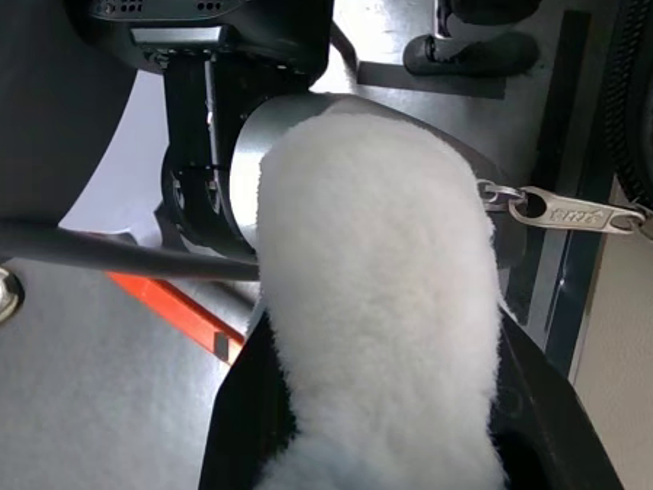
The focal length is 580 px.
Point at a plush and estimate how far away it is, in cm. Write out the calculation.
Pixel: (383, 291)
Edges: (275, 338), (496, 346)
Apparent span = sqrt((496 - 275)^2 + (346 - 338)^2) = 221 px
True span ≈ 2.5 cm
Depth = focal length * true span / apparent span = 580 * 2.5 / 221 = 6.6 cm
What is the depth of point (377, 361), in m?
0.061
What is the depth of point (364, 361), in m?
0.061
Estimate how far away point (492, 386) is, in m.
0.064
